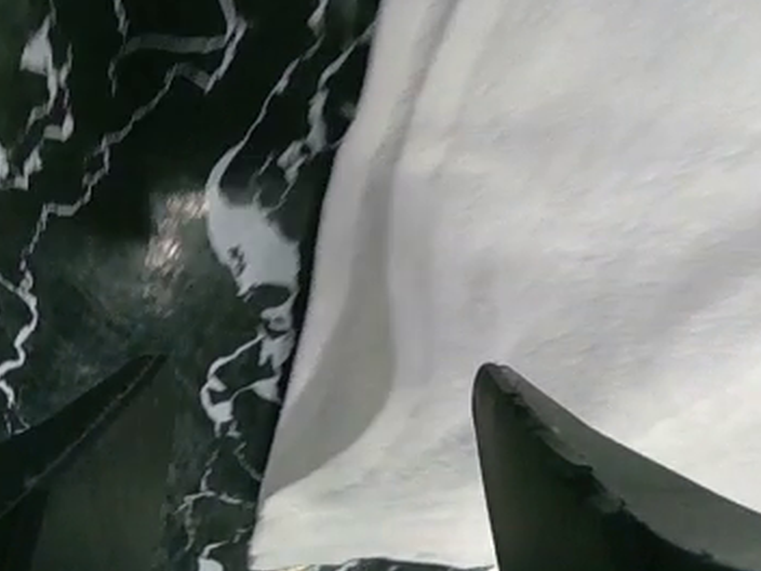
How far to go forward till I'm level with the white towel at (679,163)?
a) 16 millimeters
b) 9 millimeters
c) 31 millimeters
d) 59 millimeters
d)
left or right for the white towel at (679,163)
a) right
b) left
a)
